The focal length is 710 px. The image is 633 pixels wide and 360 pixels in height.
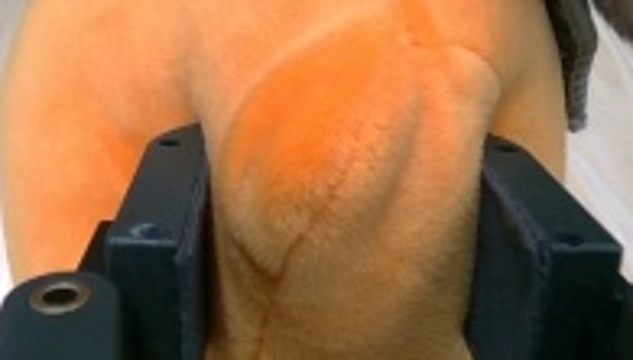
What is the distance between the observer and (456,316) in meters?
0.091

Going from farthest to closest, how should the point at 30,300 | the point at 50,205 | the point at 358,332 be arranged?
the point at 50,205
the point at 358,332
the point at 30,300

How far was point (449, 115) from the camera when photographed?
0.084 m

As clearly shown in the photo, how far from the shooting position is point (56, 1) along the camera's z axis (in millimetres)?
106

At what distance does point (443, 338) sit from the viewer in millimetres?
91

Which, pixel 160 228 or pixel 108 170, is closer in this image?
pixel 160 228

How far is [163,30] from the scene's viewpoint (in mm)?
96

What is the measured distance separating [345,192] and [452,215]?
0.050ft

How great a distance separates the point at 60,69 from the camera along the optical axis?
10.4 centimetres

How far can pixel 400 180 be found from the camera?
82 mm

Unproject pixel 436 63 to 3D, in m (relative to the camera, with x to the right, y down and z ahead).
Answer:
(0.014, -0.014, 0.083)

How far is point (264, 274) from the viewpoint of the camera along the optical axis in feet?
0.265

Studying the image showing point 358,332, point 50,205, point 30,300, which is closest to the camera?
point 30,300

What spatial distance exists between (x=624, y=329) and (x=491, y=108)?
0.031m

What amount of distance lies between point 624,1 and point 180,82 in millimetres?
74

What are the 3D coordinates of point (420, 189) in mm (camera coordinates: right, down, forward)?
(12, 1, 83)

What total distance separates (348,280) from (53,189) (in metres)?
0.051

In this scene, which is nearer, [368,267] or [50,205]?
[368,267]

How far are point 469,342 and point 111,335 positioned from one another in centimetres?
4.7

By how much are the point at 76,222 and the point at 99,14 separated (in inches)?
1.25

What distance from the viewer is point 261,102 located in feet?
0.268

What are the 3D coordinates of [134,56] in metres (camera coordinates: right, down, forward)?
(-0.025, -0.017, 0.095)

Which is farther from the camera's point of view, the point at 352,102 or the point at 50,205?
the point at 50,205
